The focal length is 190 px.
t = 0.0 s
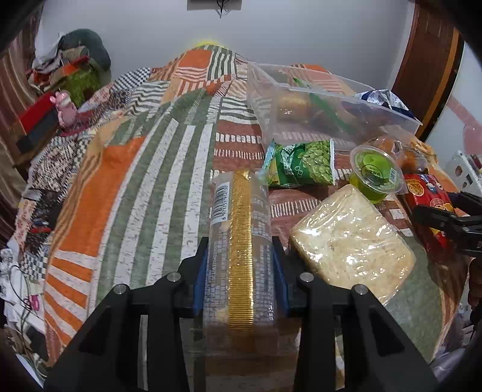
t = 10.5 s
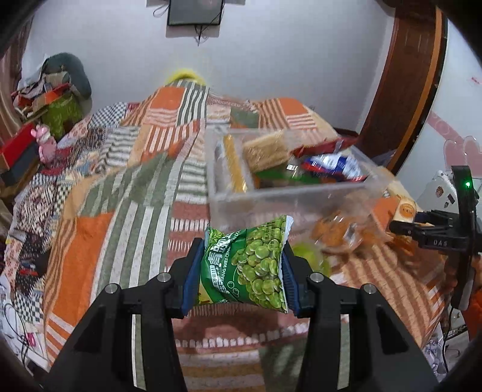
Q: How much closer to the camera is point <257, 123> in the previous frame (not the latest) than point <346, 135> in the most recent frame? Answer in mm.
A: 1796
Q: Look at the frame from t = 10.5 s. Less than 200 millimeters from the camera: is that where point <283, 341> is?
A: yes
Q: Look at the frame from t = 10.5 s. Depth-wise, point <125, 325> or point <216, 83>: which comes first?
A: point <125, 325>
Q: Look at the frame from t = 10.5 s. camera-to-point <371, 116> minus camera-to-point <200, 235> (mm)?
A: 1498
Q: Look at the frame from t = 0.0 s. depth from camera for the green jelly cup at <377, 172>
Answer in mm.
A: 127
